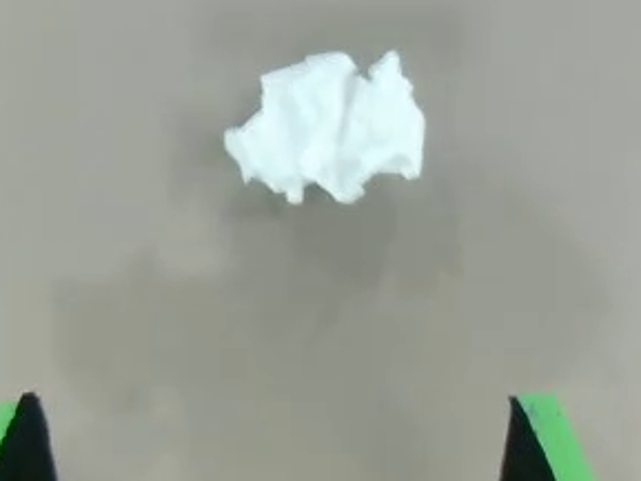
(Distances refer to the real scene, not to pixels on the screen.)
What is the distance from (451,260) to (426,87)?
5.3cm

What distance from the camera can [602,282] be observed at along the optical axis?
9.66 inches

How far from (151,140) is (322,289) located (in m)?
0.07

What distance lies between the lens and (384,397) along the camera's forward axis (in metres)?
0.25

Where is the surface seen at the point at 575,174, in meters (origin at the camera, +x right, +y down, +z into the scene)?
(0.079, -0.020, 0.242)

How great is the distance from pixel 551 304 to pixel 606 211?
34mm

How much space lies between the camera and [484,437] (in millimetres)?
250

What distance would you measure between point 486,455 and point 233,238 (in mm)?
107

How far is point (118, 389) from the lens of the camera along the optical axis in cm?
25.0

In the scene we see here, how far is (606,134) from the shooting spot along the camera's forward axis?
0.24 m

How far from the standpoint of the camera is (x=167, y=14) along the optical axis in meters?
0.24

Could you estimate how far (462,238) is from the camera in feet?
0.80

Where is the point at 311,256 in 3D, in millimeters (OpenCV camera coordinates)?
(-3, 5, 245)

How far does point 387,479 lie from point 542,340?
66mm

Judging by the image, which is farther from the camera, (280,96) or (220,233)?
(220,233)

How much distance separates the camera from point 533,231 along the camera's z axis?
0.24 meters

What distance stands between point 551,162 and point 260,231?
0.302 ft

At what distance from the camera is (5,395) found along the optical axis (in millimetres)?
251

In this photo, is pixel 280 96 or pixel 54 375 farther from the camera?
pixel 54 375

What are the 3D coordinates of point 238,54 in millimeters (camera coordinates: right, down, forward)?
(-25, -56, 239)
